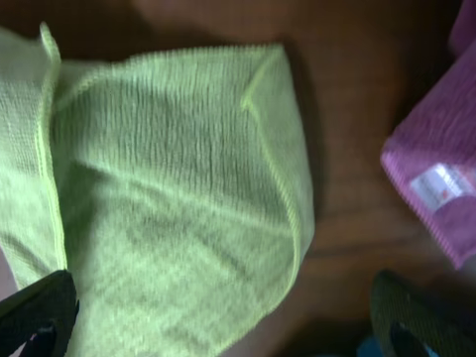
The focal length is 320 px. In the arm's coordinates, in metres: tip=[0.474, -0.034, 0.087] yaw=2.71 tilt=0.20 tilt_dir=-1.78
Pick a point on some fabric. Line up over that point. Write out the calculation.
Fabric: at (125, 164)
Spot straight below the gripper: (225, 209)
Error right in the image ~ -0.048 m
Error up in the image ~ 0.026 m
Image right, in the arm's axes = (cos(yaw), sin(yaw)) = (cos(2.71), sin(2.71)) = (-0.908, 0.418)
Image up, in the arm's axes = (-sin(yaw), cos(yaw)) = (-0.418, -0.908)
Move = error right * image right + error up * image up = -0.048 * (-0.908, 0.418) + 0.026 * (-0.418, -0.908) = (0.033, -0.044) m
Target = tip + move = (0.474, -0.034) + (0.033, -0.044) = (0.507, -0.078) m
Length of the move = sqrt(0.033**2 + (-0.044)**2) = 0.055 m
Already lined up (within 0.02 m)? 0.055 >= 0.02, so no
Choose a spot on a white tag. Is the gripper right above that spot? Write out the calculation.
White tag: at (446, 182)
Spot straight below the gripper: (225, 209)
Error right in the image ~ 0.111 m
Error up in the image ~ 0.017 m
Image right, in the arm's axes = (cos(yaw), sin(yaw)) = (cos(2.71), sin(2.71)) = (-0.908, 0.418)
Image up, in the arm's axes = (-sin(yaw), cos(yaw)) = (-0.418, -0.908)
Move = error right * image right + error up * image up = 0.111 * (-0.908, 0.418) + 0.017 * (-0.418, -0.908) = (-0.108, 0.031) m
Target = tip + move = (0.474, -0.034) + (-0.108, 0.031) = (0.366, -0.003) m
Length of the move = sqrt((-0.108)**2 + 0.031**2) = 0.112 m
Lined up (within 0.02 m)? 0.112 >= 0.02, so no
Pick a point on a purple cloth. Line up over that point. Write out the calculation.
Purple cloth: at (469, 127)
Spot straight below the gripper: (225, 209)
Error right in the image ~ 0.093 m
Error up in the image ~ 0.047 m
Image right, in the arm's axes = (cos(yaw), sin(yaw)) = (cos(2.71), sin(2.71)) = (-0.908, 0.418)
Image up, in the arm's axes = (-sin(yaw), cos(yaw)) = (-0.418, -0.908)
Move = error right * image right + error up * image up = 0.093 * (-0.908, 0.418) + 0.047 * (-0.418, -0.908) = (-0.104, -0.004) m
Target = tip + move = (0.474, -0.034) + (-0.104, -0.004) = (0.370, -0.038) m
Length of the move = sqrt((-0.104)**2 + (-0.004)**2) = 0.104 m
Already lined up (within 0.02 m)? 0.104 >= 0.02, so no
